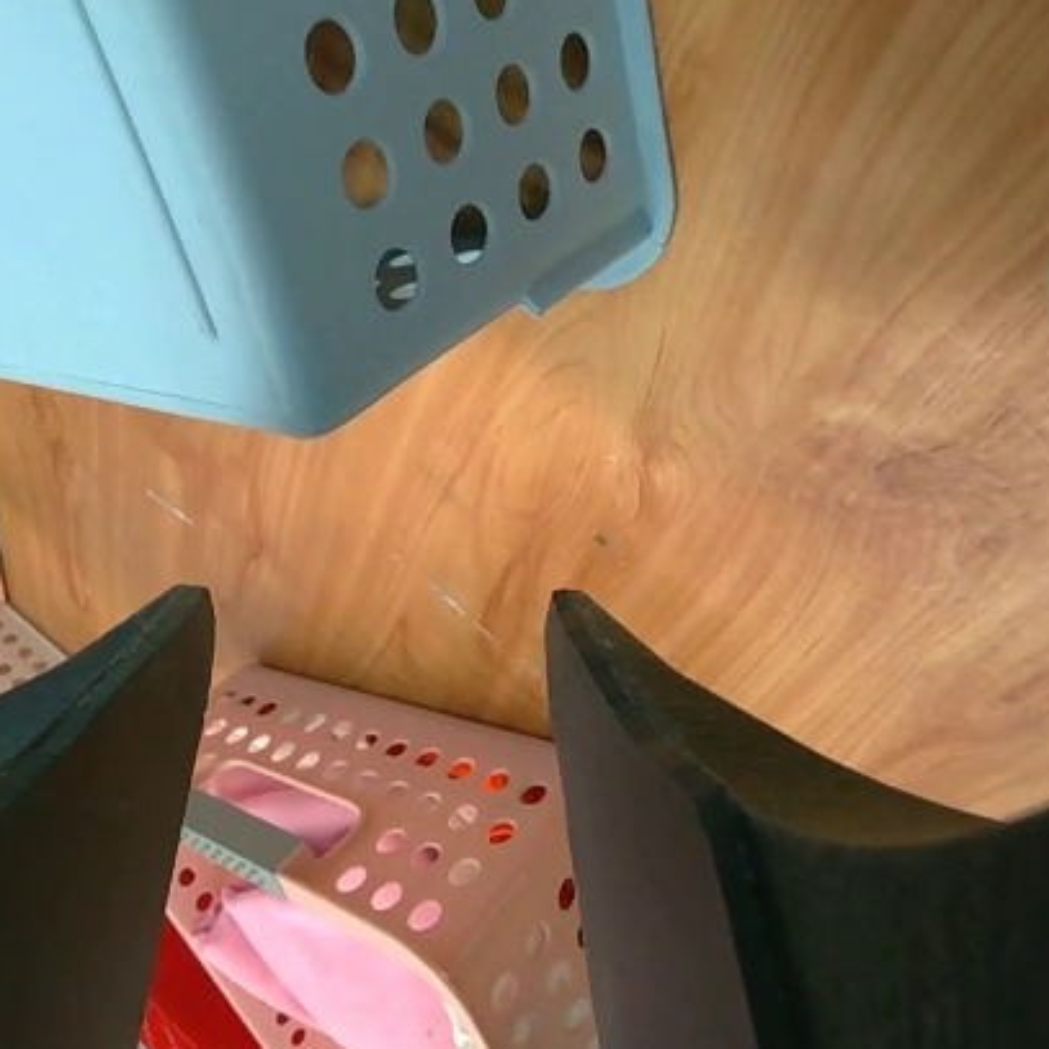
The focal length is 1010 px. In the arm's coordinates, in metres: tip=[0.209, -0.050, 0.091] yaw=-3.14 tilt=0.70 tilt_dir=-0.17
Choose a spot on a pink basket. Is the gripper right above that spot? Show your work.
Pink basket: at (454, 872)
Where the gripper would land: (653, 363)
Gap right in the picture: about -0.002 m
Gap up in the picture: about -0.133 m
Picture right, in the arm's axes = (cos(yaw), sin(yaw)) = (cos(-3.14), sin(-3.14)) = (-1.000, -0.002)
Picture up, in the arm's axes = (-sin(yaw), cos(yaw)) = (0.002, -1.000)
Move = gap right * picture right + gap up * picture up = -0.002 * (-1.000, -0.002) + (-0.133) * (0.002, -1.000) = (0.002, 0.133) m
Target = tip + move = (0.209, -0.050) + (0.002, 0.133) = (0.211, 0.083) m
Distance to move = sqrt(0.002^2 + 0.133^2) = 0.133 m
Lined up (within 0.02 m)? 0.133 >= 0.02, so no
